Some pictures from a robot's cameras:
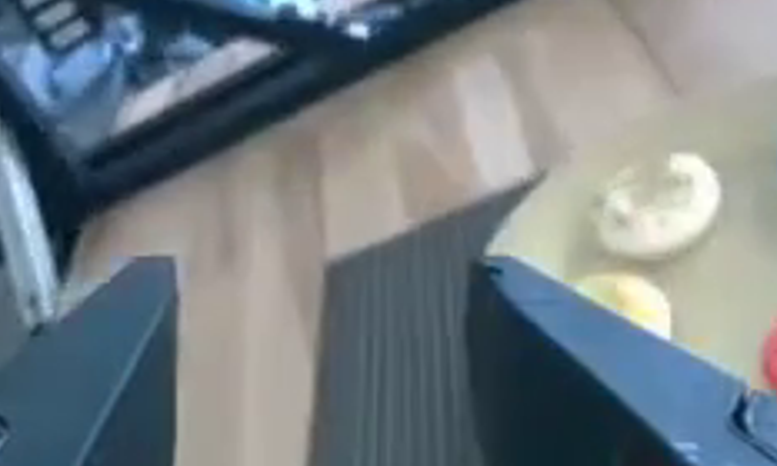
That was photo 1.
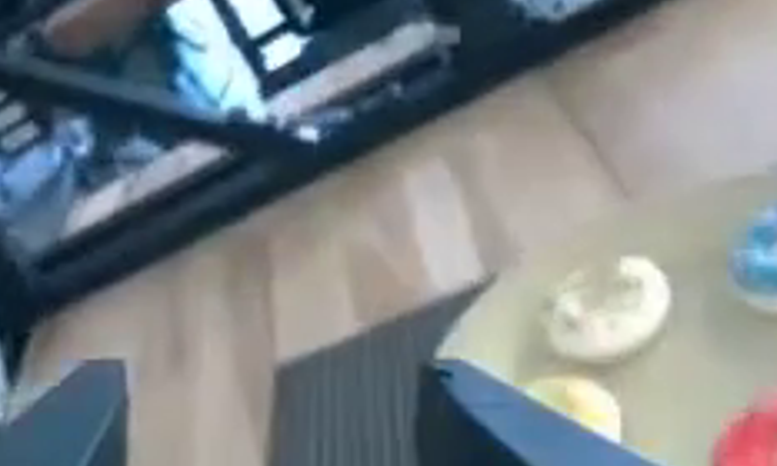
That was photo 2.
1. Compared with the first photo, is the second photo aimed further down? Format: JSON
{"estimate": "no"}
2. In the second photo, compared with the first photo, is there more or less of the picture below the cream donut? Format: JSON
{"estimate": "less"}
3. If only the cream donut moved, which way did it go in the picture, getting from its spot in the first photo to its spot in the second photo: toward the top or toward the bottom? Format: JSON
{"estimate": "toward the bottom"}
